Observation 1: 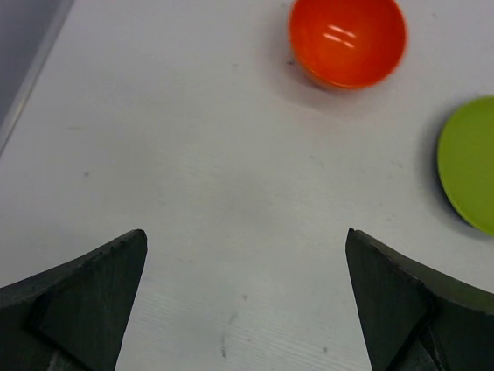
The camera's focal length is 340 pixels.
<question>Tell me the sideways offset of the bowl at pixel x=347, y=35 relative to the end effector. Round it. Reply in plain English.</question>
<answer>Lining my fingers up with the bowl at pixel x=347, y=35 takes a sideways move of 0.10 m to the right.</answer>
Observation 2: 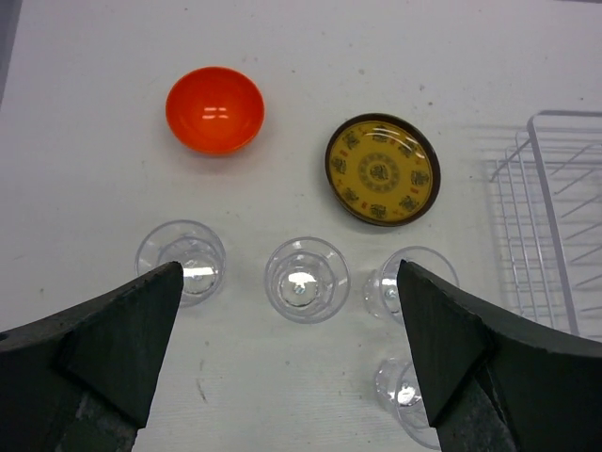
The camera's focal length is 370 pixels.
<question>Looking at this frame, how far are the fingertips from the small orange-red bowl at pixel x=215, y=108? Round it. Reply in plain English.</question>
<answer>The Euclidean distance from the gripper fingertips to the small orange-red bowl at pixel x=215, y=108 is 0.36 m.</answer>
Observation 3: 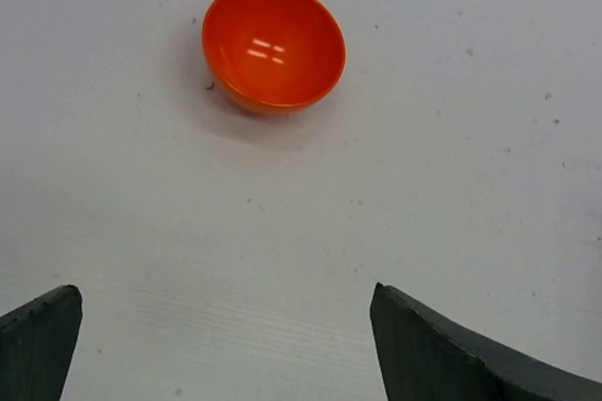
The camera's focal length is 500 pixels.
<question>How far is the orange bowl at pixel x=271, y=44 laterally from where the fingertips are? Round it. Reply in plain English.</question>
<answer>The horizontal offset in the image from the tool tip to the orange bowl at pixel x=271, y=44 is 0.03 m to the right.</answer>
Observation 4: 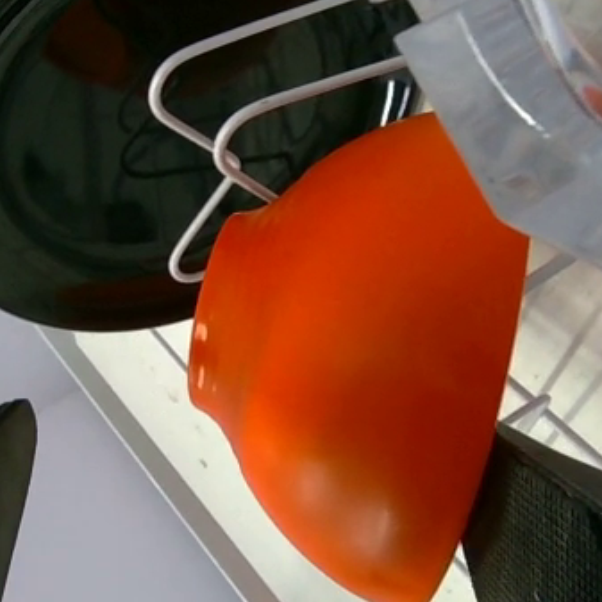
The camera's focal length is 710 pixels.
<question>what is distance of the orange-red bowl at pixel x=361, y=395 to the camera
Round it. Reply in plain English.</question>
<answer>The picture puts the orange-red bowl at pixel x=361, y=395 at a depth of 0.12 m.</answer>
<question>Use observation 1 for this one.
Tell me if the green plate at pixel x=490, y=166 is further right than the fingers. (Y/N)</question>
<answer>Y</answer>
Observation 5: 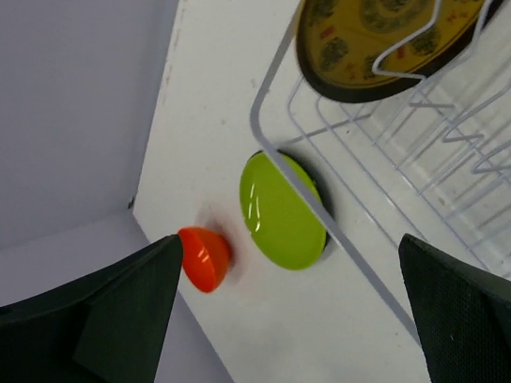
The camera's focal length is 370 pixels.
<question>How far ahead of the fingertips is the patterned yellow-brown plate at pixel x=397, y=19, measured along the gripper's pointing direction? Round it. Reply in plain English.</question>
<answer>The forward distance from the fingertips along the gripper's pointing direction to the patterned yellow-brown plate at pixel x=397, y=19 is 0.16 m.</answer>
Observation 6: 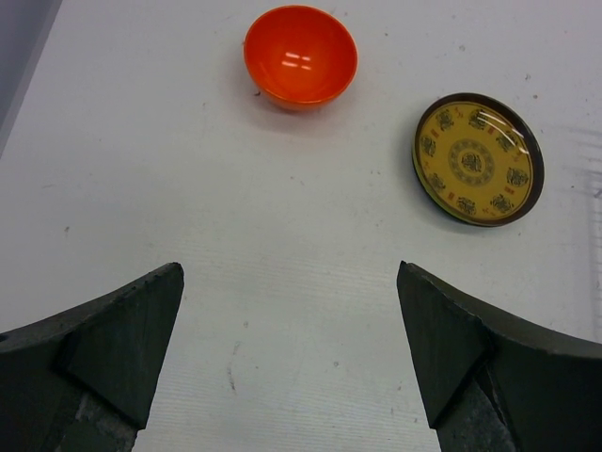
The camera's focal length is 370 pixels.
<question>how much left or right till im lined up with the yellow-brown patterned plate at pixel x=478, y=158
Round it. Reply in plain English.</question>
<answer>The lateral shift required before the jaws line up with the yellow-brown patterned plate at pixel x=478, y=158 is 0.20 m to the right.</answer>
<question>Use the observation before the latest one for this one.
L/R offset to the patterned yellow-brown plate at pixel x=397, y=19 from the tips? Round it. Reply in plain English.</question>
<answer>The arm's lateral step to align the jaws with the patterned yellow-brown plate at pixel x=397, y=19 is 0.07 m to the right.</answer>
